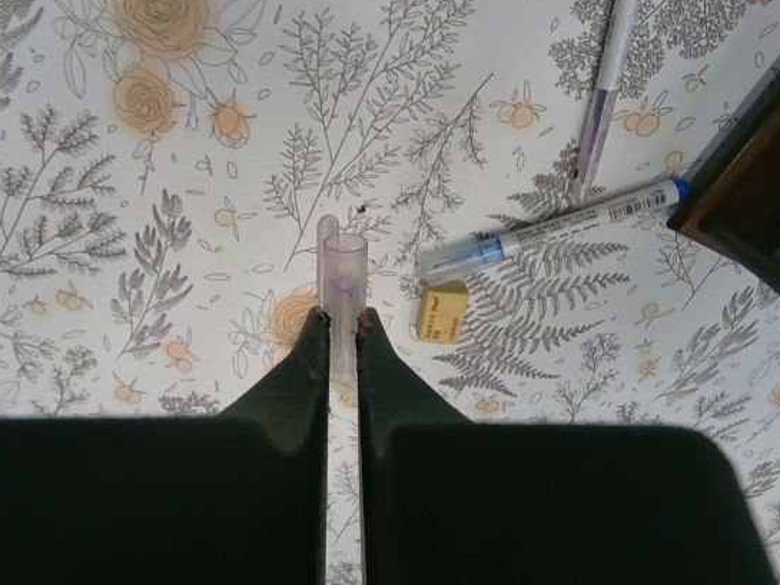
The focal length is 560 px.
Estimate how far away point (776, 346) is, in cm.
32.5
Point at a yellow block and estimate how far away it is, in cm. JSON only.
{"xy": [442, 309], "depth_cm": 29.2}
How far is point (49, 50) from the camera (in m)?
0.24
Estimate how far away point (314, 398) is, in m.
0.09
